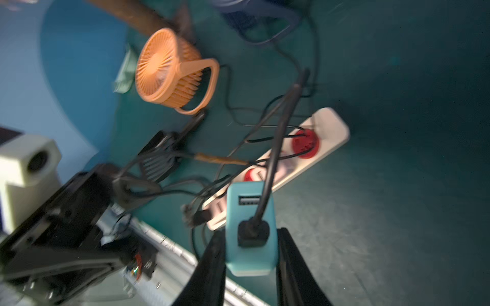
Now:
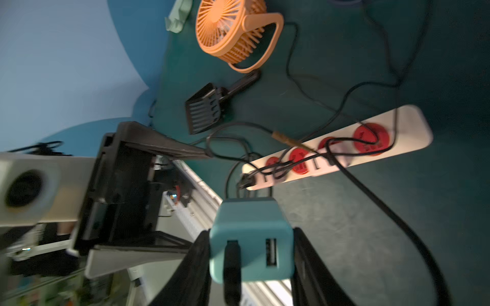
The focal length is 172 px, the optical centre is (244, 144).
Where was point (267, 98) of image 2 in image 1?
[216, 132]
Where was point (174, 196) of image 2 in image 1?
[136, 269]
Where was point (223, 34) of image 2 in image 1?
[162, 82]
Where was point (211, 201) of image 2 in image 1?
[179, 260]
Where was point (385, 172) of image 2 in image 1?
[328, 171]
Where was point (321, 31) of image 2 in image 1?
[248, 67]
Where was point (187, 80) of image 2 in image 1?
[139, 134]
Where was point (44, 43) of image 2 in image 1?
out of view
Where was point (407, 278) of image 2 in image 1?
[378, 271]
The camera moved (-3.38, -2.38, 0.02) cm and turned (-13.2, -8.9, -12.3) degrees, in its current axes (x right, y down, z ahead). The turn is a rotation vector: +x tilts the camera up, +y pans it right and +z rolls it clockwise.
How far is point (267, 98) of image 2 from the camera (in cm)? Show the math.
Match in image 1: (216, 132)
Lens distortion: small
Corrected for the turn = (216, 132) rotated by (13.2, 8.9, 12.3) degrees = (250, 88)
Parallax in x = 250 - 267 = -17 px
Pixels from centre = 250 - 244 = 6 px
Depth = (focal length * move right - pixels from centre * move ahead) / parallax = (172 * (-3.38) - 6 * 0.02) / (-17) = (-581.36 - 0.12) / (-17) = -581.48 / (-17) = 34.2 cm
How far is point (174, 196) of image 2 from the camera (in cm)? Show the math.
Match in image 1: (136, 269)
Lens distortion: small, but non-square pixels can throw off triangulation
Estimated depth ~ 51.8 cm
